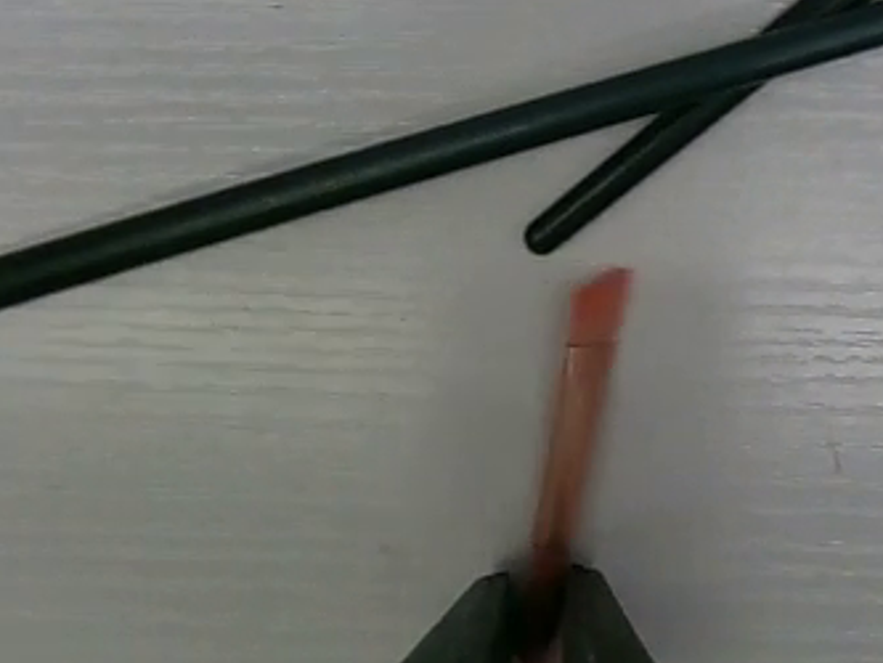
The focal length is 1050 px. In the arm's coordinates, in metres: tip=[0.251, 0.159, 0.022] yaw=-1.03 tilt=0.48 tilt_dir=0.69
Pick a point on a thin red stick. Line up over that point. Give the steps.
Thin red stick: pixel (571, 415)
Where the gripper would land: (538, 596)
Error right in the picture ≈ 0.005 m
Error up in the picture ≈ 0.028 m
Picture right, in the arm's axes = (cos(yaw), sin(yaw)) = (cos(-1.03), sin(-1.03)) = (0.515, -0.857)
Picture up, in the arm's axes = (-sin(yaw), cos(yaw)) = (0.857, 0.515)
Move = error right · picture right + error up · picture up = 0.005 · (0.515, -0.857) + 0.028 · (0.857, 0.515) = (0.027, 0.010) m
Goal = tip + move = (0.251, 0.159) + (0.027, 0.010) = (0.278, 0.169) m
Distance to move = √(0.027² + 0.010²) = 0.029 m
Lined up before moving (within 0.02 m)? 0.029 ≥ 0.02, so no
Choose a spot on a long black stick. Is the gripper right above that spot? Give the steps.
Long black stick: pixel (359, 163)
Where the gripper would land: (538, 596)
Error right in the picture ≈ -0.019 m
Error up in the picture ≈ 0.060 m
Picture right, in the arm's axes = (cos(yaw), sin(yaw)) = (cos(-1.03), sin(-1.03)) = (0.515, -0.857)
Picture up, in the arm's axes = (-sin(yaw), cos(yaw)) = (0.857, 0.515)
Move = error right · picture right + error up · picture up = -0.019 · (0.515, -0.857) + 0.060 · (0.857, 0.515) = (0.042, 0.047) m
Goal = tip + move = (0.251, 0.159) + (0.042, 0.047) = (0.293, 0.206) m
Distance to move = √(0.042² + 0.047²) = 0.063 m
Lined up (within 0.02 m)? 0.063 ≥ 0.02, so no
